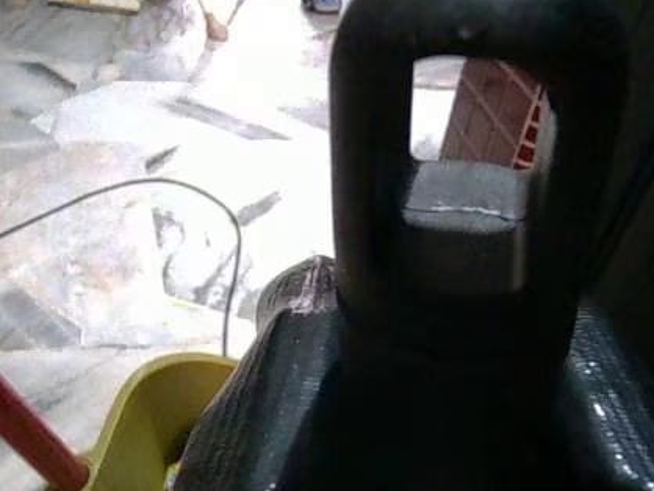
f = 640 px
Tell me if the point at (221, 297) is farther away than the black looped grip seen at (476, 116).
yes

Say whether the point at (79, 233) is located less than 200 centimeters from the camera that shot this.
yes

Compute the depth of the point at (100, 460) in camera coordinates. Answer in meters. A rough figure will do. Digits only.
0.45

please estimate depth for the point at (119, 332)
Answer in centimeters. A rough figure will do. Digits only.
107

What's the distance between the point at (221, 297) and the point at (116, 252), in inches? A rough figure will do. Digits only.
9

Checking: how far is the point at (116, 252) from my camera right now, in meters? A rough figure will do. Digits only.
1.21

